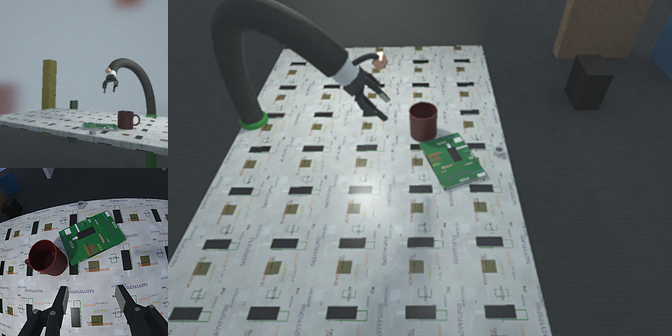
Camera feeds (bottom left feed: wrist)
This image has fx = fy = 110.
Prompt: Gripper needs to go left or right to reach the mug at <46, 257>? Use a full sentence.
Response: The mug at <46, 257> lies to the gripper's left.

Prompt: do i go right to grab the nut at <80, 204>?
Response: Nope.

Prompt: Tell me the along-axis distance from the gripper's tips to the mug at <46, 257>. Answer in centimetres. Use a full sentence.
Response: Moving straight along its axis, the tool tip reaches the level of the mug at <46, 257> after 24.3 centimetres.

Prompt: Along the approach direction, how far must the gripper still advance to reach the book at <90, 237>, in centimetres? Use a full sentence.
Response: Counting only the direction the gripper points, the book at <90, 237> is ahead of the jaw tips by 24.8 centimetres.

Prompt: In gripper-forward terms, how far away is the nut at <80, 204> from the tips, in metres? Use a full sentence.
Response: The approach depth from the fingertips to the nut at <80, 204> is about 0.350 metres.

